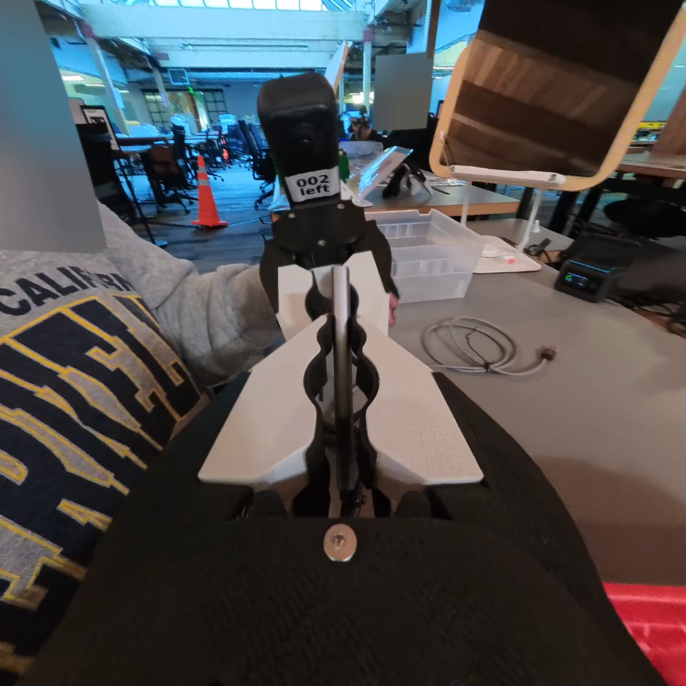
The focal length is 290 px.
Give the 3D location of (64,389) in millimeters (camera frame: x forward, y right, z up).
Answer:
(198, -191, -32)

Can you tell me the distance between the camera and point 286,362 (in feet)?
0.331

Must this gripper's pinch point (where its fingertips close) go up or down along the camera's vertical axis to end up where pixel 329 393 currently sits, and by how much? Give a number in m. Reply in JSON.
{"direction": "down", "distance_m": 0.068}

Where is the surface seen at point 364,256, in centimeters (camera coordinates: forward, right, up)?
(20.7, 1.6, 6.2)

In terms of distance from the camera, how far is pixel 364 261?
205 millimetres

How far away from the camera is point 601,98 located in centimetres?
45.1

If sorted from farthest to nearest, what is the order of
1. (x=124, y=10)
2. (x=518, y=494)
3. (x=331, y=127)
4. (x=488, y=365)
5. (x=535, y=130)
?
1. (x=124, y=10)
2. (x=535, y=130)
3. (x=488, y=365)
4. (x=331, y=127)
5. (x=518, y=494)

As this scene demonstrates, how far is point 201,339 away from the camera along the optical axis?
0.357 m

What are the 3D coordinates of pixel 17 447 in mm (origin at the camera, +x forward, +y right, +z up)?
(166, -188, -61)

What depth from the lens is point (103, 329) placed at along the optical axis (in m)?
0.240

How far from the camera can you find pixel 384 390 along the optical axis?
8.9 centimetres

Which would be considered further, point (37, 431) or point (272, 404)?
point (37, 431)

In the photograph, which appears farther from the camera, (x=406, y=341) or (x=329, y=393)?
(x=406, y=341)

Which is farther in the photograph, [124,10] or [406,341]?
[124,10]

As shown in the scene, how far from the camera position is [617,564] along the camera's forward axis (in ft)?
0.656

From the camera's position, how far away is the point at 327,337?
0.121m

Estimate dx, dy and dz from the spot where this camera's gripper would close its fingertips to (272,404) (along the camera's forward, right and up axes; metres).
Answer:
(-0.070, -0.020, -0.031)

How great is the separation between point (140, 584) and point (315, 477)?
21.7 cm

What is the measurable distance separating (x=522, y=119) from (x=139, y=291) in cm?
68.7

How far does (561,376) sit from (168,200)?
5337mm

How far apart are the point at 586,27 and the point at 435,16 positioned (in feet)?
21.417

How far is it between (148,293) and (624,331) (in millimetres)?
643

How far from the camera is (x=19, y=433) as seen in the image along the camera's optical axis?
0.554 feet

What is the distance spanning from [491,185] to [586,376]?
156.3 cm

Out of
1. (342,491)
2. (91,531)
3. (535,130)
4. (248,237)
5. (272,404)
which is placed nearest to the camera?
(272,404)

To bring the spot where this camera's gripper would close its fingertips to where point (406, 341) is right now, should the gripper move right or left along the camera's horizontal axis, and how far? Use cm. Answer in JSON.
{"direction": "right", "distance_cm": 9.1}

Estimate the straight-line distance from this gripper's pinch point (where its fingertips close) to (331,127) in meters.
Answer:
0.116
